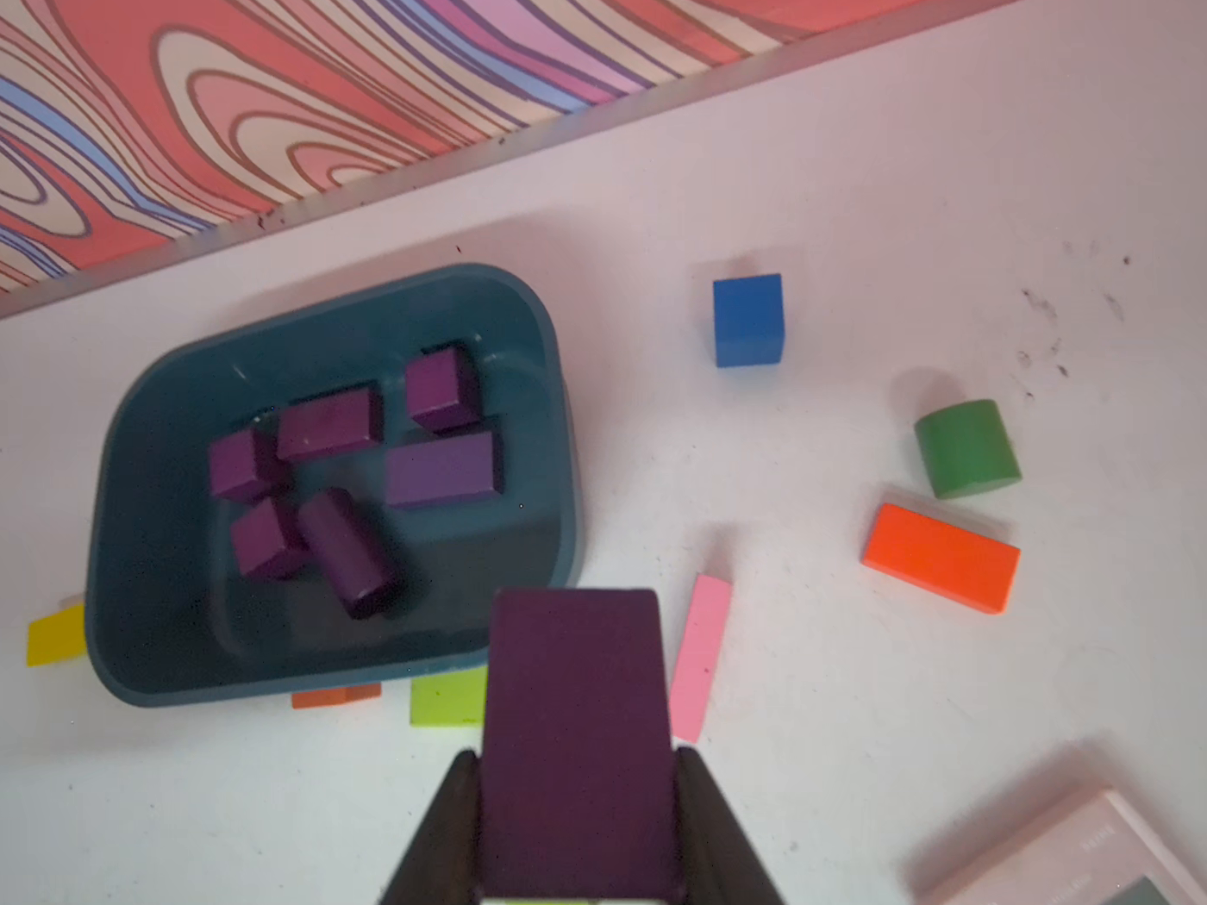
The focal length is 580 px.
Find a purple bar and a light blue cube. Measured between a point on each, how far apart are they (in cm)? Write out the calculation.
Purple bar: pixel (576, 736), depth ≈ 8.9 cm
Light blue cube: pixel (748, 301), depth ≈ 26.3 cm
Gap across the image ≈ 13.2 cm
Depth gap = 26.3 - 8.9 = 17.4 cm
Straight-line distance = √(gap across the image² + depth gap²) = √(13.2² + 17.4²) = 21.8 cm
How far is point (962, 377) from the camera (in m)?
0.260
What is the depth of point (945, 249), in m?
0.276
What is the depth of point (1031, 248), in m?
0.265
